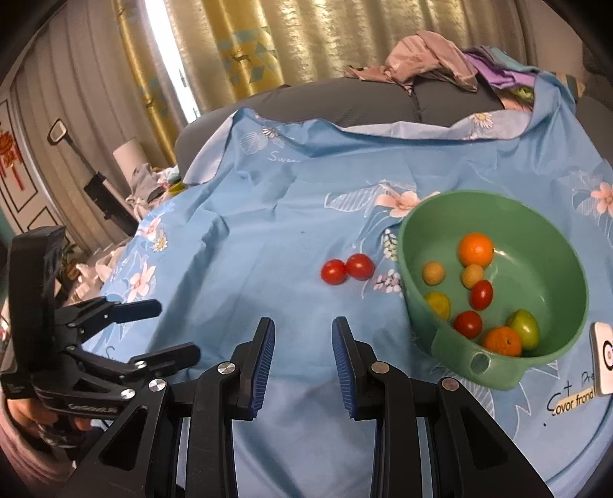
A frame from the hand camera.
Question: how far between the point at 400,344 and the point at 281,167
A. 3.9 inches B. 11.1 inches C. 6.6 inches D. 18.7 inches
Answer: D

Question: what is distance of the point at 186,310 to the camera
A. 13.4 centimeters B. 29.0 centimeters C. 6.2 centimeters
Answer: B

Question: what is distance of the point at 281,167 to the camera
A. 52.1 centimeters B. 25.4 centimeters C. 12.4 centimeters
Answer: A

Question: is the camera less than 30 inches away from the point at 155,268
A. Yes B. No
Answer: A

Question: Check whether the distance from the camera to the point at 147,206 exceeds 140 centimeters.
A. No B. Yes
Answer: A

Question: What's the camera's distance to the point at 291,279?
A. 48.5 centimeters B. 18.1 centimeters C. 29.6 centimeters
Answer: C

